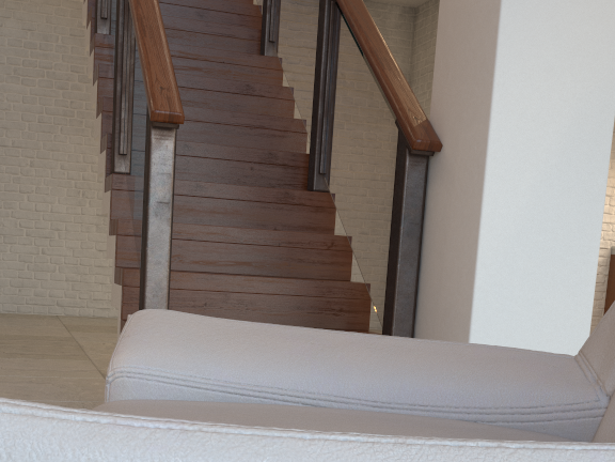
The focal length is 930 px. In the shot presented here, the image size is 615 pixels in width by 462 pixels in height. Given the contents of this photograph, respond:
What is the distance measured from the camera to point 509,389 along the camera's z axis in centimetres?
117

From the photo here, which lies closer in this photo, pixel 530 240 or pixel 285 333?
pixel 285 333

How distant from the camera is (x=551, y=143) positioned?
3075mm

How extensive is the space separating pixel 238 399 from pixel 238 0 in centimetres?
501

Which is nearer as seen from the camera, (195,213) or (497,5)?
(497,5)

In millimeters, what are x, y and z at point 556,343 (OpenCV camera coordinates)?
(826, 372, 3085)

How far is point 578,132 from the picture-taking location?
311cm

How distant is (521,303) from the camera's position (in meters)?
3.04

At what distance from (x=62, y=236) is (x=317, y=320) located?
5060 millimetres

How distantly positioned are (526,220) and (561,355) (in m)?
1.86

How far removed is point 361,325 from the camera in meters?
3.78

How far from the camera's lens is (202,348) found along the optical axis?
49.4 inches

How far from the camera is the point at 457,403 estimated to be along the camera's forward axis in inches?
46.5

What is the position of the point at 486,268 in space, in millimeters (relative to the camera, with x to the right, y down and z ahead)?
(569, 123, 3003)

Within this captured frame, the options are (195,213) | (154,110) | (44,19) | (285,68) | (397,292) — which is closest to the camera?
(154,110)

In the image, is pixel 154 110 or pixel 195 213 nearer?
pixel 154 110

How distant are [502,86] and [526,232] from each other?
0.46 m

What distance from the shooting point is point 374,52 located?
3754mm

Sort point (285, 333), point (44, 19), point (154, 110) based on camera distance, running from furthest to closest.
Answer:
point (44, 19), point (154, 110), point (285, 333)

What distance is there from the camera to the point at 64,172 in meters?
8.29

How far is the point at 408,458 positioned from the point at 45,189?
8.14m

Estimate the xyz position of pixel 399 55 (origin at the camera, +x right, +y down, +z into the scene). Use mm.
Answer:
(868, -1616, 9273)

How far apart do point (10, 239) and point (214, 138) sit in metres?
4.13
